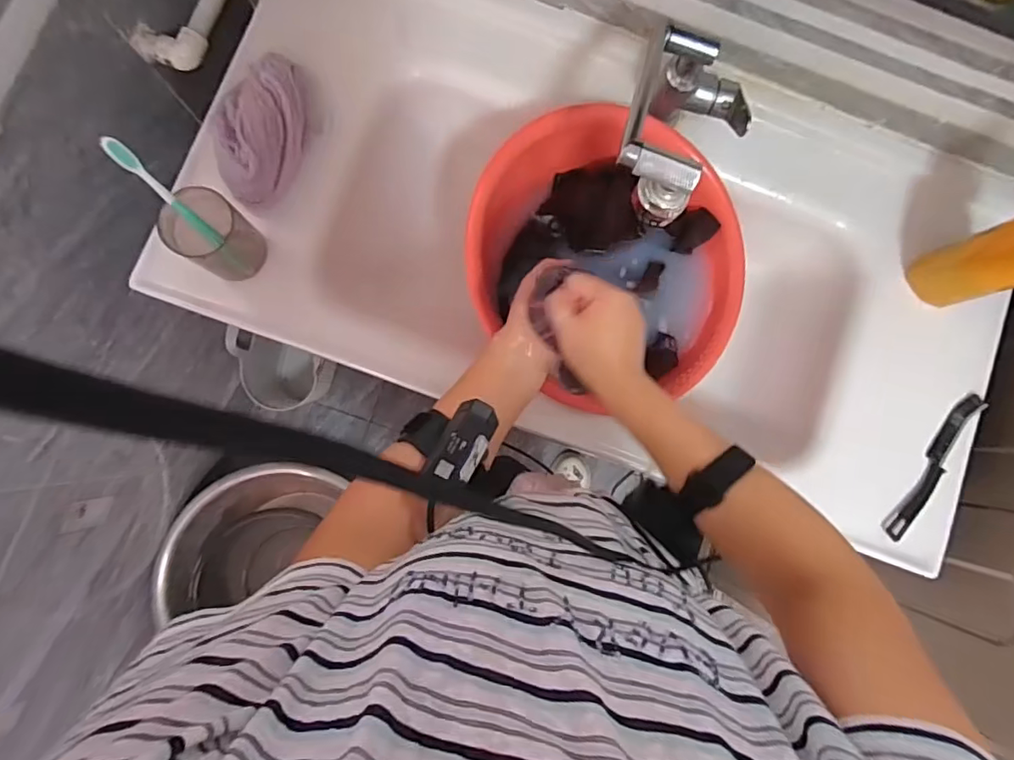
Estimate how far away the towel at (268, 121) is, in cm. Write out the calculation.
Edges: (281, 55), (238, 202)
Real size across the line of sight ~ 17.8 cm
Apparent size = sqrt((281 - 238)**2 + (202 - 55)**2) = 153 px
Focal length ~ 550 px
Distance = focal length * real size / apparent size = 550 * 17.8 / 153 = 64.0 cm
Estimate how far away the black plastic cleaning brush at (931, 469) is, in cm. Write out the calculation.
Edges: (977, 394), (889, 538)
Real size across the line of sight ~ 20.7 cm
Apparent size = sqrt((977 - 889)**2 + (538 - 394)**2) = 169 px
Distance = focal length * real size / apparent size = 550 * 20.7 / 169 = 67.4 cm
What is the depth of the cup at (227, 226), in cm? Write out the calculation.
Edges: (162, 207), (265, 262)
Real size across the line of sight ~ 13.1 cm
Apparent size = sqrt((265 - 162)**2 + (262 - 207)**2) = 117 px
Distance = focal length * real size / apparent size = 550 * 13.1 / 117 = 61.6 cm
